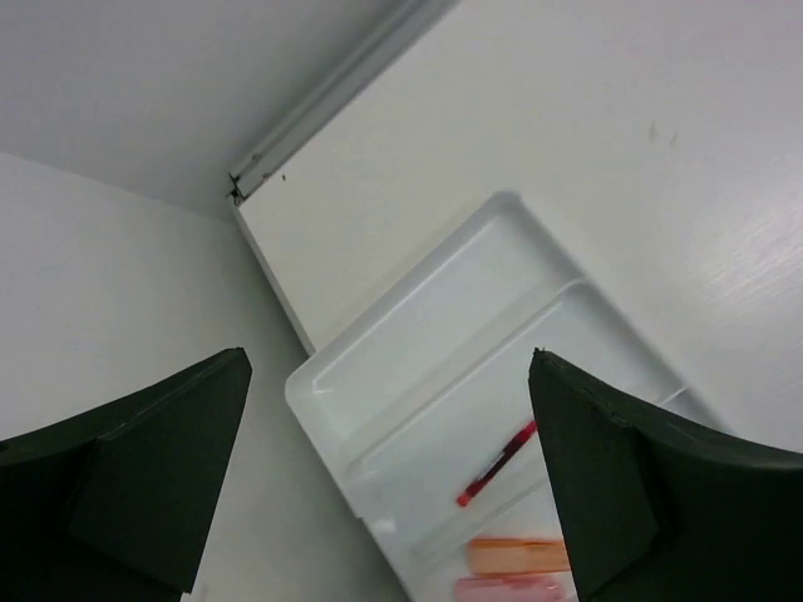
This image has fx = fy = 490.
> what's the side-to-side gap from the fingers to the red pen
Right 7.7 centimeters
> Along the tool's pointing axis, how far past the tip is the red pen?
About 7.0 centimeters
> whats the distance to the pink highlighter @ column 536, row 583 from the gripper fingers
About 31.5 centimeters
